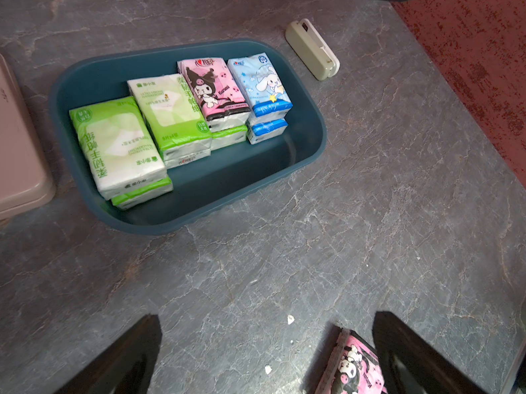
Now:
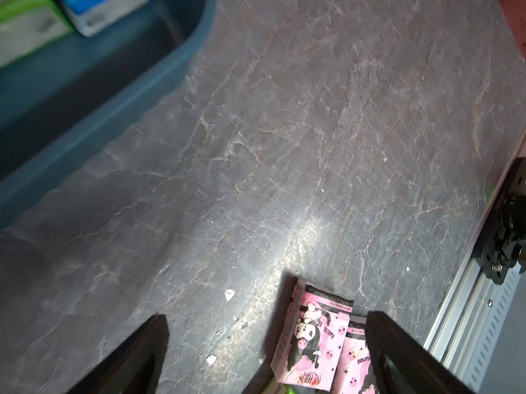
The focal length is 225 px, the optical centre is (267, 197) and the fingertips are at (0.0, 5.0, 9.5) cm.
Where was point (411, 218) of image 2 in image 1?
[444, 317]
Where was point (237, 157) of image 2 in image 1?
[311, 224]
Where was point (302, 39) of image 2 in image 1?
[360, 166]
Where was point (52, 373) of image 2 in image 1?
[174, 325]
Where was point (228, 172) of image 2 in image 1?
[304, 231]
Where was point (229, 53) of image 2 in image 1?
[316, 164]
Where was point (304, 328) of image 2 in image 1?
[347, 365]
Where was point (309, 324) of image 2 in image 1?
[351, 363]
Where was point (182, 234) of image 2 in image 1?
[269, 262]
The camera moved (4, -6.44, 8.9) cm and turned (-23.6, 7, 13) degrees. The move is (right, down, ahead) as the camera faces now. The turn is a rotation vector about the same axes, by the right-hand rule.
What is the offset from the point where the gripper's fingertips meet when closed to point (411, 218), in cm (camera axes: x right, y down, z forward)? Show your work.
Same point in image 1: (444, 317)
Lens distortion: small, but non-square pixels can throw off triangulation
Depth by eye ≈ 27.6 cm
Right of the camera = (x − centre x) × depth / focal length = (411 − 267) × 27.6 / 225 = 17.7 cm
Down from the camera = (y − centre y) × depth / focal length = (218 − 197) × 27.6 / 225 = 2.6 cm
Offset = (right, down, depth) − fingertips = (17.7, 2.6, 27.6) − (0.0, 5.0, 9.5) = (17.7, -2.4, 18.1) cm
Between the fingers? no
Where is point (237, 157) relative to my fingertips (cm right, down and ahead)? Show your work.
Same point in image 1: (311, 224)
Lens distortion: small
Without the rotation = (311, 224) rotated by (23.6, -7, -13) degrees = (278, 122)
Shift in x = 278 − 237 = 41 px
Pixels from centre = 278 − 267 = 11 px
Depth = (focal length × move right − pixels from centre × move ahead) / shift = (225 × 4 − 11 × 8.9) / 41 = (900 − 97.9) / 41 = 802.1 / 41 = 19.6 cm
Right of the camera ≈ -2.6 cm
Down from the camera ≈ -3.3 cm
Offset = (right, down, depth) − fingertips = (-2.6, -3.3, 19.6) − (0.0, 5.0, 9.5) = (-2.6, -8.3, 10.1) cm
Between the fingers? no
